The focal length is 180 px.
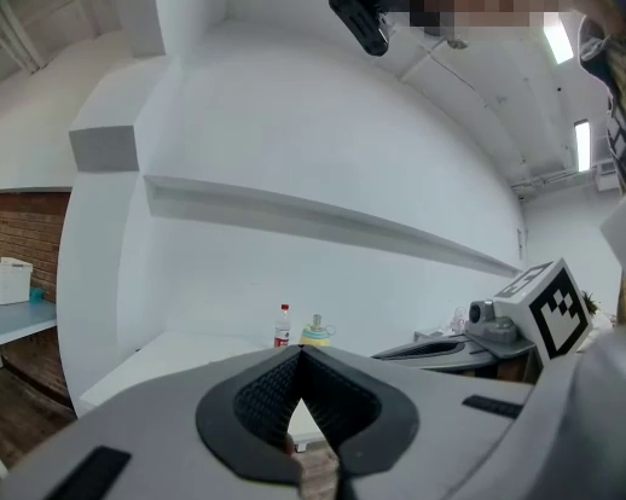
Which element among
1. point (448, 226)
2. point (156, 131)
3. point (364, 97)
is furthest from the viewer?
point (448, 226)

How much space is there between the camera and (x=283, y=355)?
0.09 m

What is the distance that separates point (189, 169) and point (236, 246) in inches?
15.99

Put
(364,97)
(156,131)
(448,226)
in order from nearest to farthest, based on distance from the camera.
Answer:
(156,131), (364,97), (448,226)

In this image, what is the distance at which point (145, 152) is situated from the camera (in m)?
0.54

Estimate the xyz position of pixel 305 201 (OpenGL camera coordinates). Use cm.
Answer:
(-3.5, 22.8, -83.0)

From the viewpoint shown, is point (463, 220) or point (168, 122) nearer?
point (168, 122)

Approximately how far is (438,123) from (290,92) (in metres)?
1.38

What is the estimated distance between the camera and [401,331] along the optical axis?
1.16 m

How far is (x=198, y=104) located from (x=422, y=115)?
5.347 feet

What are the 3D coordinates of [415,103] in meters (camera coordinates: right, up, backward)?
(0.882, 1.255, -1.222)

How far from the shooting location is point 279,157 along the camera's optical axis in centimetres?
77.4

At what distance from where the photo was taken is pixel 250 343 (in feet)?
2.46

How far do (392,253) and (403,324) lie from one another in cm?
51.3

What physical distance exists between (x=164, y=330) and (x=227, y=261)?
46.5 cm

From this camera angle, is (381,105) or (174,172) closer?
(174,172)

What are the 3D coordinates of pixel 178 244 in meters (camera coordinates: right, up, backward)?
(-0.630, 0.031, -0.729)

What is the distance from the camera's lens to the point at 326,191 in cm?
83.9

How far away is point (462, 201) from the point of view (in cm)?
129.3

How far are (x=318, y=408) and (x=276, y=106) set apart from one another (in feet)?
3.62

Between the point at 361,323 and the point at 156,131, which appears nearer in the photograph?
the point at 156,131

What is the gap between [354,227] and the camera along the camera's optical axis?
1.07 m

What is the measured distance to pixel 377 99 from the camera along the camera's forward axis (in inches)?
41.08
